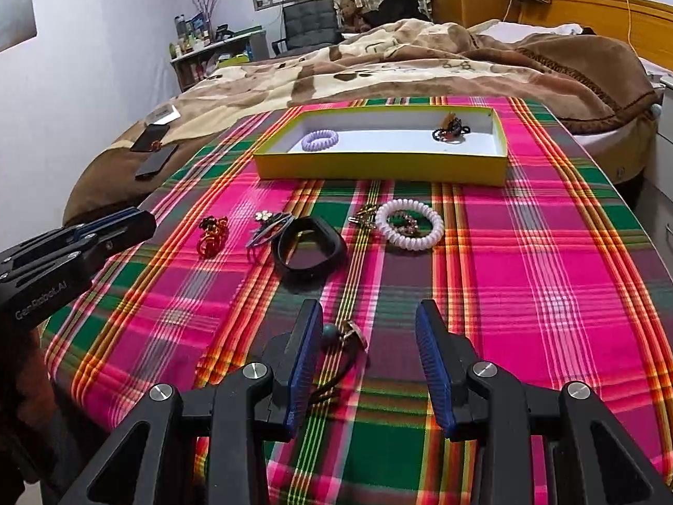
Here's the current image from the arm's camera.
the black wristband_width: 53 mm
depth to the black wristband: 248 mm
